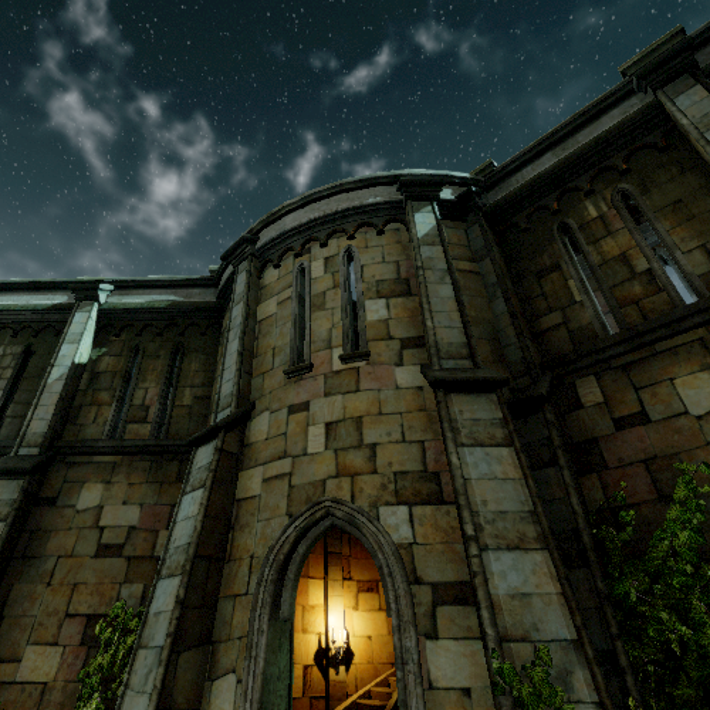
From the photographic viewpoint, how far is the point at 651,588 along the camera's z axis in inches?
209

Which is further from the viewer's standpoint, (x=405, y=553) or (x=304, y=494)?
(x=304, y=494)

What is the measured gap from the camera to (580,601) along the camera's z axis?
533cm

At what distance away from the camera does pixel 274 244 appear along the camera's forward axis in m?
9.59

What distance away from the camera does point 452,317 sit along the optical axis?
7.33 m

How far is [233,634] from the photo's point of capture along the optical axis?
19.3ft

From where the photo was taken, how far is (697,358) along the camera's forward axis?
6049mm

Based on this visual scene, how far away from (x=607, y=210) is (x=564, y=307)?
1.77 metres

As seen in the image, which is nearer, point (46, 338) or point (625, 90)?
point (625, 90)

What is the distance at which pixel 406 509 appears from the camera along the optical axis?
596 cm

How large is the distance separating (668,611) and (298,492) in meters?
4.19

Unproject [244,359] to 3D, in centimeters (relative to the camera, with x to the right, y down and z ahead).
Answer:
(-208, 7, 836)

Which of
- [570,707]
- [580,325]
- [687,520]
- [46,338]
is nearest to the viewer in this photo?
[570,707]

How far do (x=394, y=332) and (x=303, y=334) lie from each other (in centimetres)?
177

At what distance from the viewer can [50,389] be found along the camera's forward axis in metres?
9.35

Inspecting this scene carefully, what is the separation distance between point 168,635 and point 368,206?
7.62 metres

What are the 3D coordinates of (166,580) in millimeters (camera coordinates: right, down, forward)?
(-2596, 3055, 6280)

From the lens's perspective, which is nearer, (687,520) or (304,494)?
(687,520)

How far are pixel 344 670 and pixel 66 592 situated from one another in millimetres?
7820

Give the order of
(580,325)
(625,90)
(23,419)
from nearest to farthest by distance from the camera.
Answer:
1. (580,325)
2. (625,90)
3. (23,419)

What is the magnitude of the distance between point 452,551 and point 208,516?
339 centimetres

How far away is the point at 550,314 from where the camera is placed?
7696 mm

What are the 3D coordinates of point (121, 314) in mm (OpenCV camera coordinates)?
(-5847, -1022, 10811)
